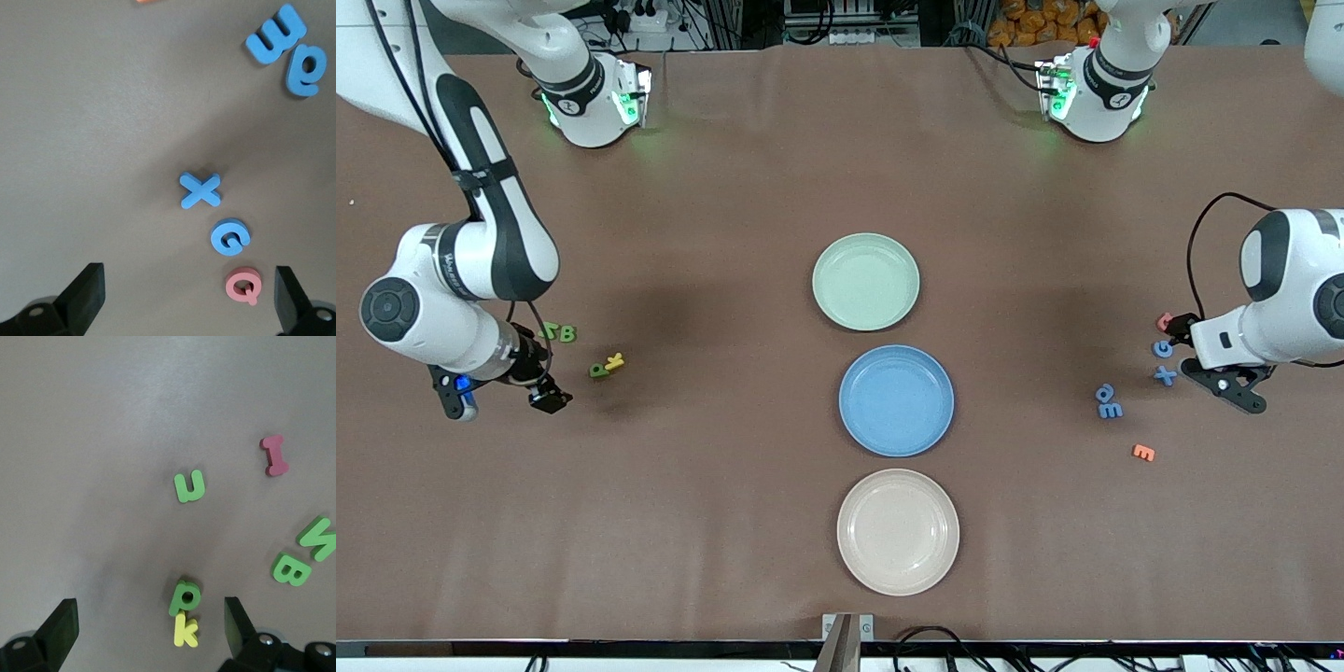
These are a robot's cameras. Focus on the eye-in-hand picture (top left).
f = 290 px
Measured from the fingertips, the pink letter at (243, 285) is 12.2 cm away.
